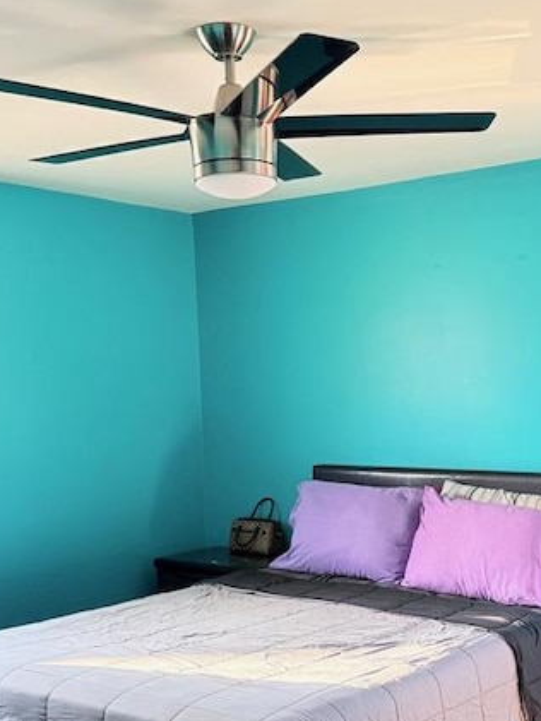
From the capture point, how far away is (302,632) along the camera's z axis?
10.0ft

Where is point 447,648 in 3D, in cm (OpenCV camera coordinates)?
(52, 84, 278)

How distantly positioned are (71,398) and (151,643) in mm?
1741

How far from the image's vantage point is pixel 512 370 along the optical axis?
13.0ft

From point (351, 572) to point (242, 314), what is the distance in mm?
1610

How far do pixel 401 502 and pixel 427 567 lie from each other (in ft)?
1.26

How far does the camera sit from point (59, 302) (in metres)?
4.48

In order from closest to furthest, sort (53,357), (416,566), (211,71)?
1. (211,71)
2. (416,566)
3. (53,357)

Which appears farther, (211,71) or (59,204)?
(59,204)

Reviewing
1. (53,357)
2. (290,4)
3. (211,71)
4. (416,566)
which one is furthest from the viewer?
(53,357)

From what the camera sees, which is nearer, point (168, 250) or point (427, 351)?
point (427, 351)

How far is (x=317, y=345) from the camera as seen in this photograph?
4660 mm

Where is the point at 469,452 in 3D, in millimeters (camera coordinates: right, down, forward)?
(842, 388, 4082)

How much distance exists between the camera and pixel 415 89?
3011 millimetres

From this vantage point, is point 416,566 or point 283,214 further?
point 283,214

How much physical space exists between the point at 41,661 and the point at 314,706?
34.9 inches

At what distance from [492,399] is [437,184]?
940 mm

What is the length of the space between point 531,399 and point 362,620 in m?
1.25

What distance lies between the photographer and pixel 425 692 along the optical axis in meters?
2.49

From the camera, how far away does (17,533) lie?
167 inches

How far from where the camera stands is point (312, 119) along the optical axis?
2.32 metres

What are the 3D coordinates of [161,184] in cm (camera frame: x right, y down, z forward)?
(-45, -73, 434)

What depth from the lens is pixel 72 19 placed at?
8.11 ft
